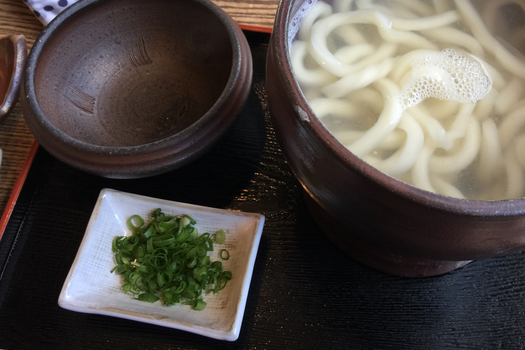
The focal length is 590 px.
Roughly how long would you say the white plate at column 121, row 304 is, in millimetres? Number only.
94
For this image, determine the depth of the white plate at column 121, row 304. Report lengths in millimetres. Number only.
306
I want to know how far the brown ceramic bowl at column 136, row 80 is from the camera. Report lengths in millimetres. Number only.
384
